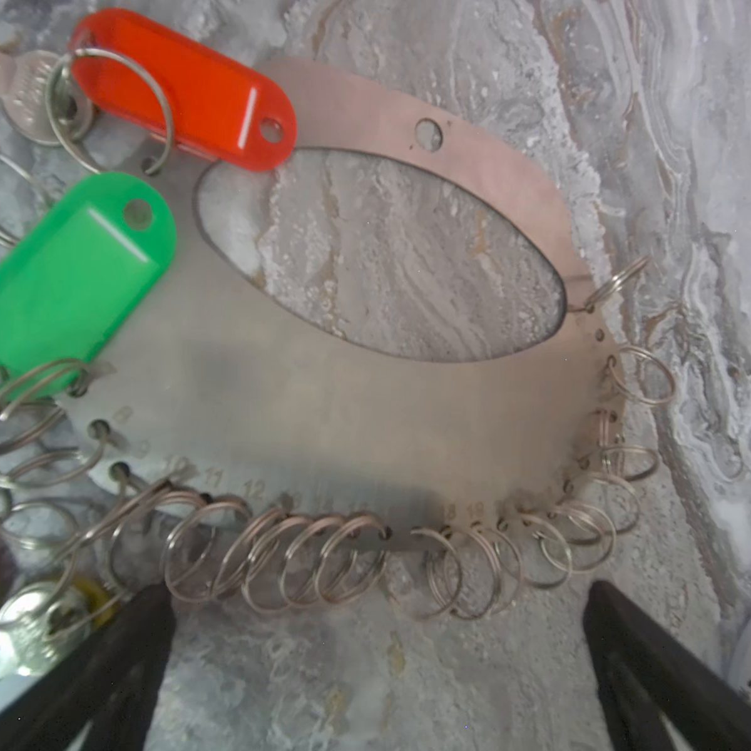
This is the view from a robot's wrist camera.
Q1. If the orange-red tag near (231, 107) is towed to the right on screen, is it being pulled toward the green tag near (72, 280)?
A1. no

Q2. Facing the camera, which way do I nudge the orange-red tag near (231, 107) so it gets nearer the green tag near (72, 280), my right or left?
A2. right

